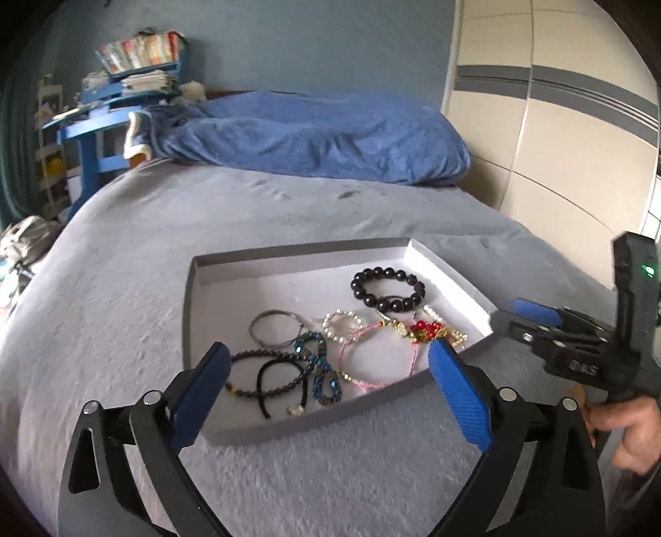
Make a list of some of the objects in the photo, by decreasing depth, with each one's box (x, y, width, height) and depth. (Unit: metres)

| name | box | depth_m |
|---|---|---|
| blue blanket | [133, 92, 337, 93] | 0.912 |
| black bead bracelet | [350, 266, 76, 48] | 0.261 |
| white shallow box | [183, 238, 312, 207] | 0.256 |
| white pearl bracelet | [322, 309, 41, 34] | 0.231 |
| pink string bracelet | [338, 321, 80, 71] | 0.186 |

